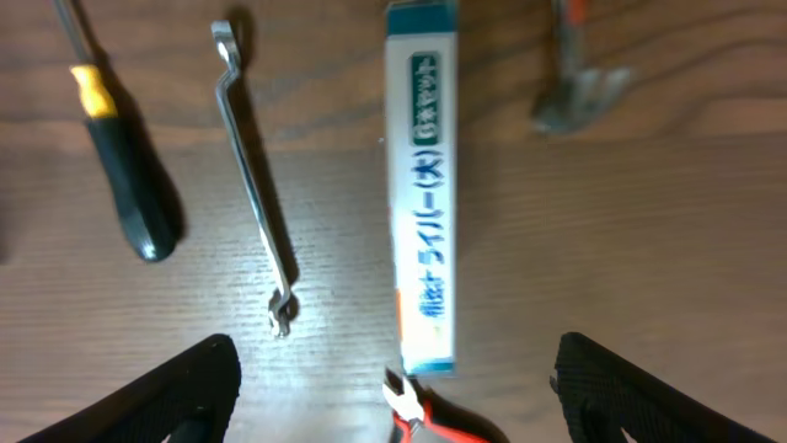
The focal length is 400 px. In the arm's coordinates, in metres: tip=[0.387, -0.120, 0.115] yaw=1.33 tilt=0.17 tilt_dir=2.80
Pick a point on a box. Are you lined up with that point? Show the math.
Box: pixel (422, 20)
Going straight down, the gripper lands at: (386, 223)
Offset right in the image ≈ 0.010 m
Offset up in the image ≈ 0.086 m
Image right, in the arm's axes = (cos(yaw), sin(yaw)) = (cos(1.33), sin(1.33)) = (0.238, 0.971)
Image up, in the arm's axes = (-sin(yaw), cos(yaw)) = (-0.971, 0.238)
Move = offset right × image right + offset up × image up = 0.010 × (0.238, 0.971) + 0.086 × (-0.971, 0.238) = (-0.081, 0.030) m
Target = tip + move = (0.387, -0.120) + (-0.081, 0.030) = (0.306, -0.090) m
Distance to move = √((-0.081)² + 0.030²) = 0.086 m
Lined up (within 0.02 m)? 0.086 ≥ 0.02, so no
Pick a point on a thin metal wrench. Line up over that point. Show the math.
Thin metal wrench: pixel (219, 28)
Going straight down, the gripper lands at: (386, 223)
Offset right in the image ≈ -0.076 m
Offset up in the image ≈ 0.095 m
Image right, in the arm's axes = (cos(yaw), sin(yaw)) = (cos(1.33), sin(1.33)) = (0.238, 0.971)
Image up, in the arm's axes = (-sin(yaw), cos(yaw)) = (-0.971, 0.238)
Move = offset right × image right + offset up × image up = -0.076 × (0.238, 0.971) + 0.095 × (-0.971, 0.238) = (-0.110, -0.051) m
Target = tip + move = (0.387, -0.120) + (-0.110, -0.051) = (0.277, -0.171) m
Distance to move = √((-0.110)² + (-0.051)²) = 0.121 m
Lined up before the move (within 0.02 m)? 0.121 ≥ 0.02, so no
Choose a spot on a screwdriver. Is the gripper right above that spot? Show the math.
Screwdriver: pixel (149, 228)
Going straight down, the gripper lands at: (386, 223)
Offset right in the image ≈ -0.122 m
Offset up in the image ≈ 0.001 m
Image right, in the arm's axes = (cos(yaw), sin(yaw)) = (cos(1.33), sin(1.33)) = (0.238, 0.971)
Image up, in the arm's axes = (-sin(yaw), cos(yaw)) = (-0.971, 0.238)
Move = offset right × image right + offset up × image up = -0.122 × (0.238, 0.971) + 0.001 × (-0.971, 0.238) = (-0.030, -0.118) m
Target = tip + move = (0.387, -0.120) + (-0.030, -0.118) = (0.357, -0.238) m
Distance to move = √((-0.030)² + (-0.118)²) = 0.122 m
Lined up (within 0.02 m)? 0.122 ≥ 0.02, so no
